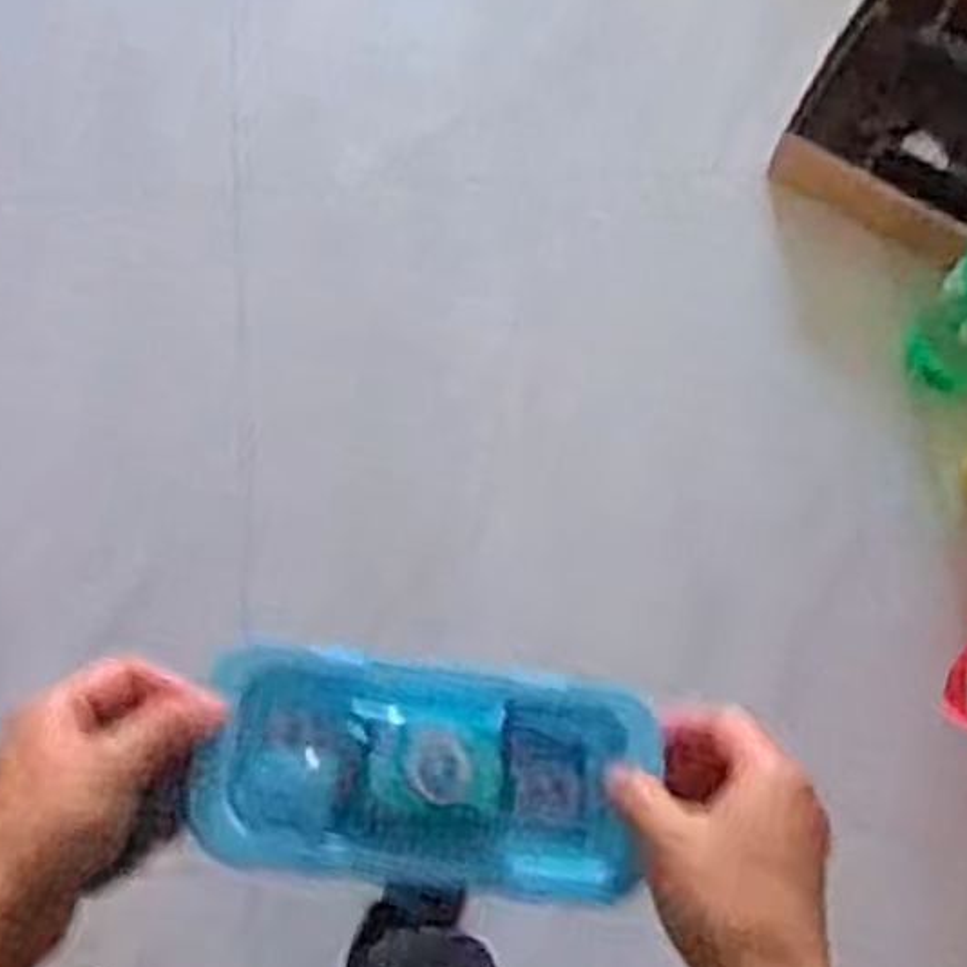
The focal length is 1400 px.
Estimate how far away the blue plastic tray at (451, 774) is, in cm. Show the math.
Edges: (185, 789), (637, 846)
Physical size ≈ 17.5 cm
Size in pixels = sqrt((637 - 185)^2 + (846 - 789)^2) = 456 px
Depth = focal length * physical size / size in pixels = 1400 * 17.5 / 456 = 53.7 cm
